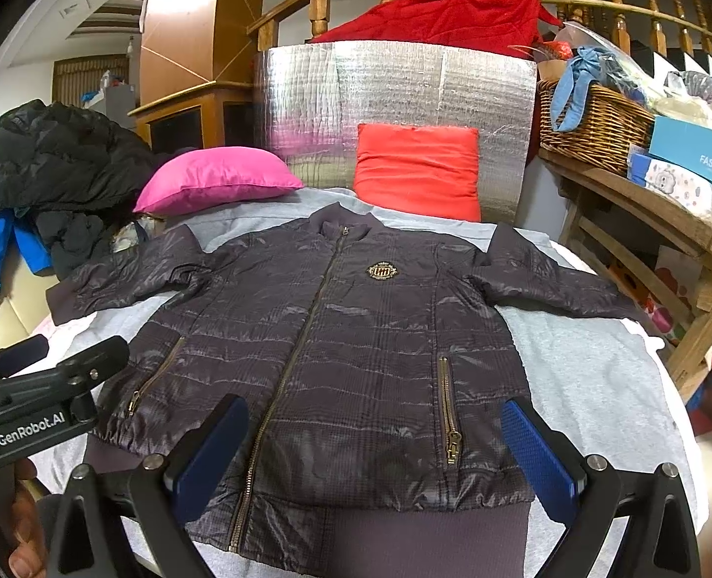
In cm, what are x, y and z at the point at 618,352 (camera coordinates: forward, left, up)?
(32.0, -38.8, -9.0)

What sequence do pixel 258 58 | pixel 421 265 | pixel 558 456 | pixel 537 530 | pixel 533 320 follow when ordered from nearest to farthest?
pixel 558 456 < pixel 537 530 < pixel 533 320 < pixel 421 265 < pixel 258 58

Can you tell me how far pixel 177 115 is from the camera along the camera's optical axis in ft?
2.659

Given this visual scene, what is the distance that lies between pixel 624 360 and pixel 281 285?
53.9cm

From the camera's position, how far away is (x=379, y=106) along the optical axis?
910 mm

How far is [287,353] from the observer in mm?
331

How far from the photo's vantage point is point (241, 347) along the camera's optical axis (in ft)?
1.122

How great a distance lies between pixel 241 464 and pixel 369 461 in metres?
0.109

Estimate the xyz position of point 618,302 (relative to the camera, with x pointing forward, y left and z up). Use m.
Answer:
(0.402, -0.475, -0.018)

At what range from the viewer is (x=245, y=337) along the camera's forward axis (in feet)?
1.169

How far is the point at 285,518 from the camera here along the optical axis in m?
0.178

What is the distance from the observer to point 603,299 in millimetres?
407

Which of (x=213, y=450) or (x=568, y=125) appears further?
(x=568, y=125)

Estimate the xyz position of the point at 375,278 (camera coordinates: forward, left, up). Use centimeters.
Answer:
(46.7, -3.0, 1.6)

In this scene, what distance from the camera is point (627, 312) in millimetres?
389

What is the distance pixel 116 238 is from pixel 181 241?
1.012 ft

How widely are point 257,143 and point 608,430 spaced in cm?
128.1

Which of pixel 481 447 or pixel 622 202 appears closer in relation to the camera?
pixel 481 447

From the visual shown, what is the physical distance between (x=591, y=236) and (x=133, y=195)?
1.424 metres

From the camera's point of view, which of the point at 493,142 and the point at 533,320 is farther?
the point at 493,142

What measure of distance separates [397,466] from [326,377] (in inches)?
4.73

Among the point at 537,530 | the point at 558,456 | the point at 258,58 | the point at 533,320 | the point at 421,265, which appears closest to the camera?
the point at 558,456

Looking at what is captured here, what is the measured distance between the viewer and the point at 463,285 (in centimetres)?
41.5
